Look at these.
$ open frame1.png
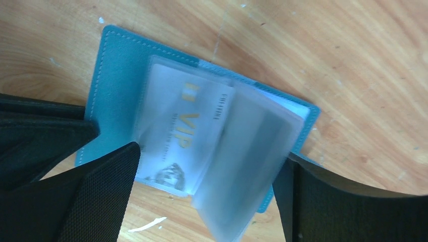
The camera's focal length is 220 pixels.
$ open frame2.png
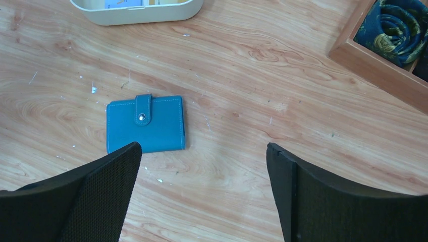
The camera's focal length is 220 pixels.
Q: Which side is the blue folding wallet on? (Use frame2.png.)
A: Left
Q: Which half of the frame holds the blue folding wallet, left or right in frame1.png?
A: Left
